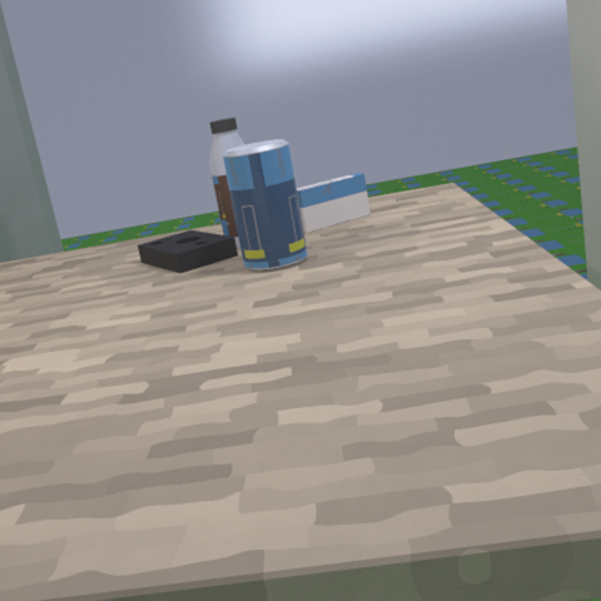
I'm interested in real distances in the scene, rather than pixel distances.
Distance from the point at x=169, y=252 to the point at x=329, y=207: 20.6 centimeters
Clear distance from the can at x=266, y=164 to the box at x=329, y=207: 10.2 centimeters
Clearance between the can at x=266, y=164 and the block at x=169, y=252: 5.1 centimeters
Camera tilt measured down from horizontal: 16°
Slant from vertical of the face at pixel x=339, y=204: 0°
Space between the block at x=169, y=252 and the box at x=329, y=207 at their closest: 9.8 centimeters
